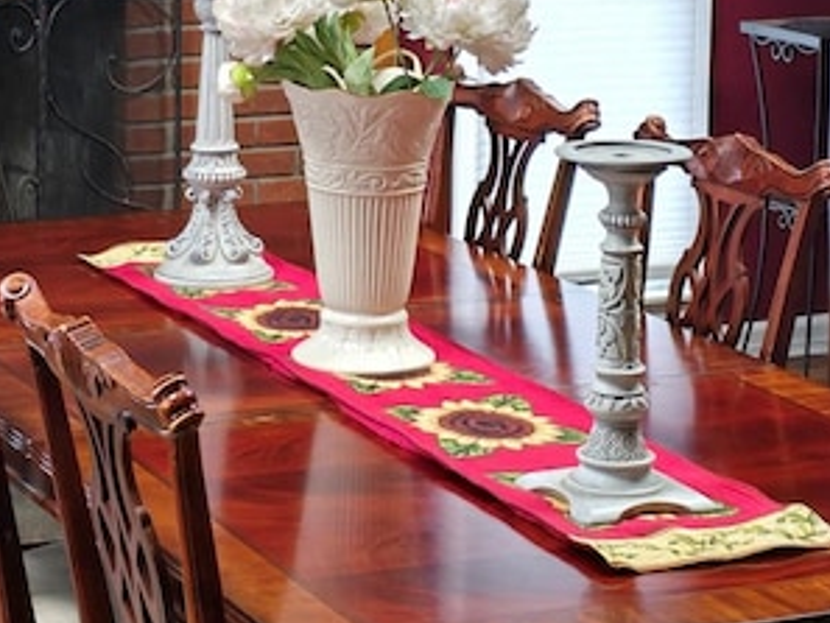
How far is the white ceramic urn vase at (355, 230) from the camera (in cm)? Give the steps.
Opposite edges: (366, 95), (351, 377)
Physical span: about 35.1 cm
Span in the image = sqrt((366 - 351)^2 + (377 - 95)^2) = 282 px
Focal length: about 2530 px
Depth = focal length * physical span / span in the image = 2530 * 35.1 / 282 = 314.9 cm
